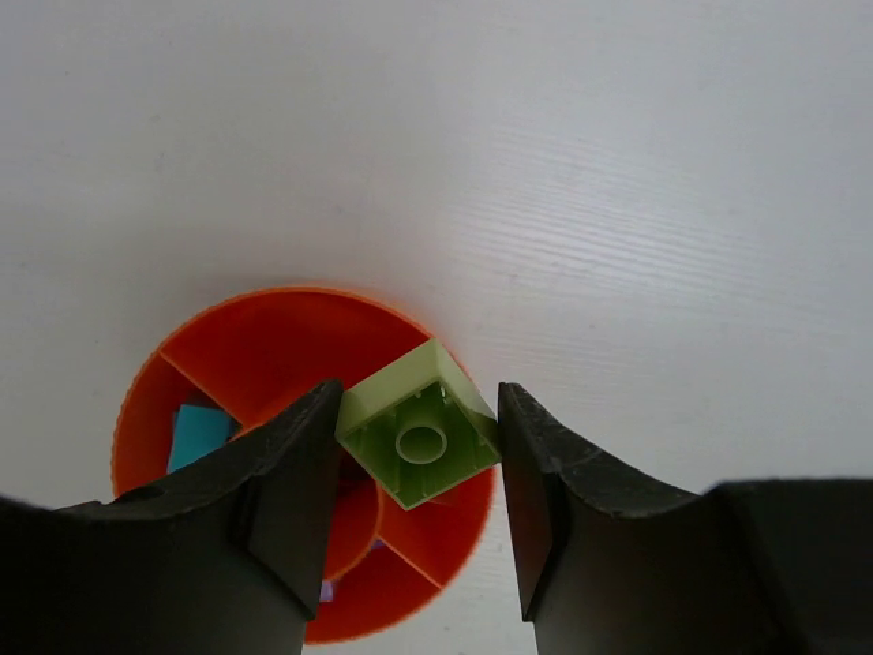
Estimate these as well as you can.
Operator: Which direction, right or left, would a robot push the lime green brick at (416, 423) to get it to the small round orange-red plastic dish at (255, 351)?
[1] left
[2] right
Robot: 1
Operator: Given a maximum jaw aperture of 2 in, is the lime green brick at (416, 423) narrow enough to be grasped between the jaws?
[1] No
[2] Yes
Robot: 2
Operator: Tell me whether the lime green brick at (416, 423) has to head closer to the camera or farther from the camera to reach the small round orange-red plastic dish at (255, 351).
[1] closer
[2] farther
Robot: 2
